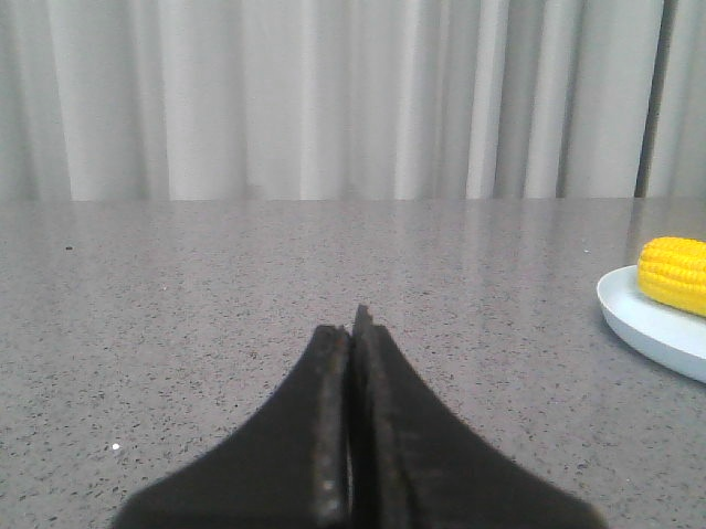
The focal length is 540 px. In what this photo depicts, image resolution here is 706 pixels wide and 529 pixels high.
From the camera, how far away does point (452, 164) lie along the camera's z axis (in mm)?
759

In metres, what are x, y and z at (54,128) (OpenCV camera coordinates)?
(-0.385, -0.176, 0.698)

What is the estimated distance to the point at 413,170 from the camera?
0.745 meters

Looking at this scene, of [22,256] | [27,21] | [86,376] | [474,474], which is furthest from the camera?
[27,21]

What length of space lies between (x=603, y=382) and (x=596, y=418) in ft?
0.125

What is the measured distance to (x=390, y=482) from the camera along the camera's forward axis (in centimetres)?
7.1

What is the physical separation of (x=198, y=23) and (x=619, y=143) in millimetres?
585

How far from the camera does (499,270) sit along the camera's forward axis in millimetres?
489

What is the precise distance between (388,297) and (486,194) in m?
0.396

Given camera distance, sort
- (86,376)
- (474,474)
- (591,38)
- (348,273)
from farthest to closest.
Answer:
(591,38) → (348,273) → (86,376) → (474,474)

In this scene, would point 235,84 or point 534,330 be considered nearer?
point 534,330

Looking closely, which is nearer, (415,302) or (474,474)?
(474,474)

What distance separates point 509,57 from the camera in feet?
2.333

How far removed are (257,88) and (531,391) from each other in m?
0.546

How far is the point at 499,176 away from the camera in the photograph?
30.33 inches

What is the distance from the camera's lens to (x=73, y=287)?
445 millimetres

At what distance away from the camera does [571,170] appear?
2.596ft

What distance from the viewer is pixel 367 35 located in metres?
0.695

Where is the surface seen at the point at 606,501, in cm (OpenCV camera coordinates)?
(10.5, 9.8, 23.1)

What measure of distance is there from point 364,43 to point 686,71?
0.438 meters

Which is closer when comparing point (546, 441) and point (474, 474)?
point (474, 474)

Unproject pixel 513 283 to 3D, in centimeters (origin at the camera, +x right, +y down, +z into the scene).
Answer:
(13.5, 1.6, 45.7)

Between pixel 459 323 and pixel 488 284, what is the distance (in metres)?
0.084
